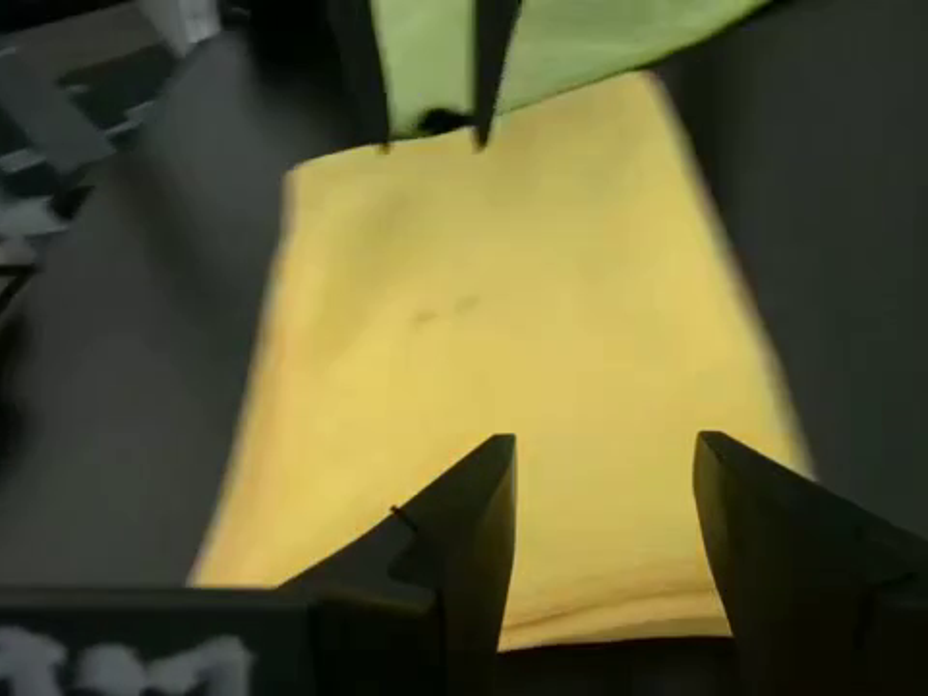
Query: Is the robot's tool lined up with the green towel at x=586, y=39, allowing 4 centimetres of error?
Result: no
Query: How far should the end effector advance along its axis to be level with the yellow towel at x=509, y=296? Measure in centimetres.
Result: ~11.3 centimetres
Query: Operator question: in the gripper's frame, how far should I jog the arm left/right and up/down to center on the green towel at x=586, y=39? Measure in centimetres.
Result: 0.9 centimetres right and 9.0 centimetres up
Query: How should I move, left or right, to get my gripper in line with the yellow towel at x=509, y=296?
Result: left
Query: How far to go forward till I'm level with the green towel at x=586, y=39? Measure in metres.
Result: ~0.229 metres
